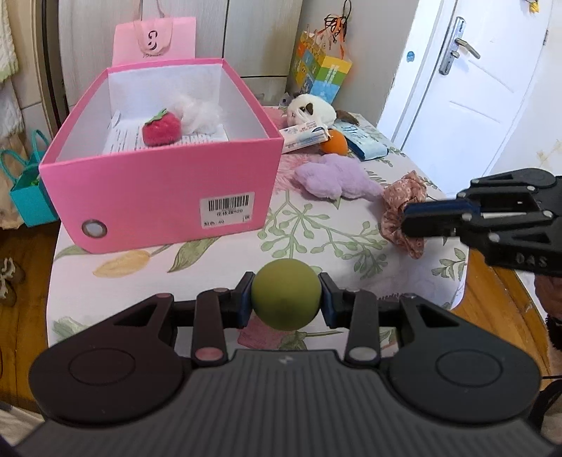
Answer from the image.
### Shifting the red plush strawberry at (162, 129) which way, right or left in the camera view, would widen the horizontal gap between it and the lilac plush?
left

### Sweeping across the picture rightward, which of the red plush strawberry at (162, 129) or the lilac plush gets touched first?
the red plush strawberry

### Is it true that the green ball is closer to the camera than the red plush strawberry at (162, 129)?
yes

### After spinning the image a half circle, would the pink box at (135, 197) lie right or left of centre?
right

### If a loop walks image rows from top to bottom, which of the lilac plush or the green ball does it hit last?
the green ball

### Rebuilding this photo as paper cutout layers, should the lilac plush be placed in front of the green ball?
no

